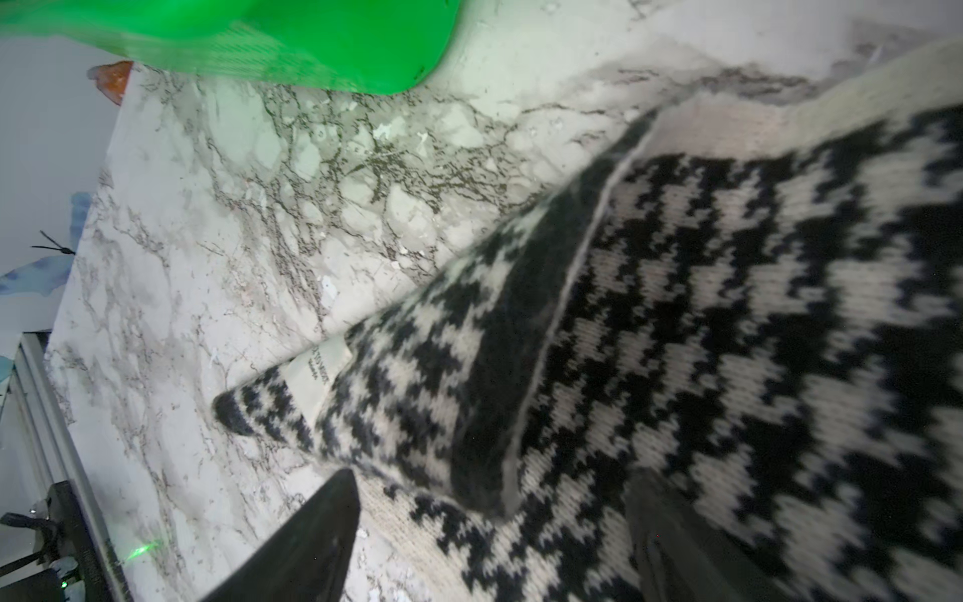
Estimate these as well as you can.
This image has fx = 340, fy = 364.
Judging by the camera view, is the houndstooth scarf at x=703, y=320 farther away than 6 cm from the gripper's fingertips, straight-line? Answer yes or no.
yes
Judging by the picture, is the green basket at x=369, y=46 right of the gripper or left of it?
left
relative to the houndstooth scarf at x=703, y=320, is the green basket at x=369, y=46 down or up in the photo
up
